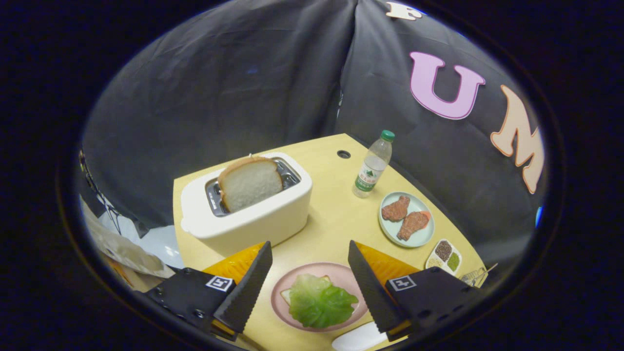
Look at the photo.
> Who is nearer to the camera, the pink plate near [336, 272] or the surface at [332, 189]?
Pretty sure it's the pink plate near [336, 272].
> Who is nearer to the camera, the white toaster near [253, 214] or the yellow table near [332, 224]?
Pretty sure it's the white toaster.
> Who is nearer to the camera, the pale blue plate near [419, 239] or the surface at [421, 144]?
Pretty sure it's the pale blue plate near [419, 239].
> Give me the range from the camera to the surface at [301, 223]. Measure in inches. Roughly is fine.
Looks like 12 in.
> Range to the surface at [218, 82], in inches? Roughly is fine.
The depth is 16 in.
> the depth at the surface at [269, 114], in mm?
Somewhere near 629 mm.
